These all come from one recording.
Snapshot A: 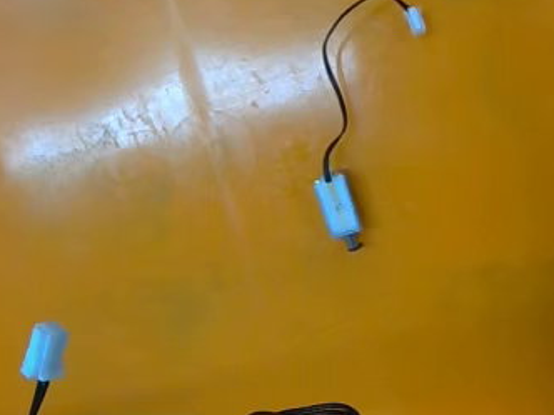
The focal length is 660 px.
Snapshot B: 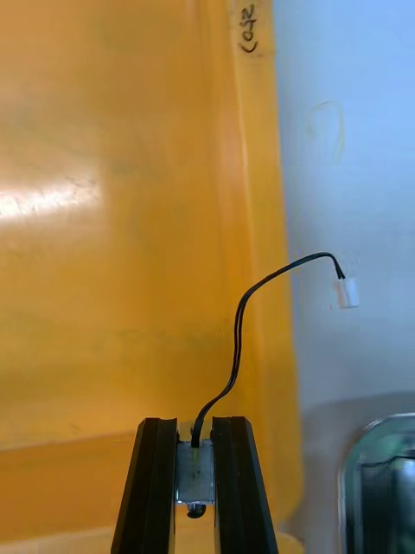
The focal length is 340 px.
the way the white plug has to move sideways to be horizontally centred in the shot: left.
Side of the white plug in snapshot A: left.
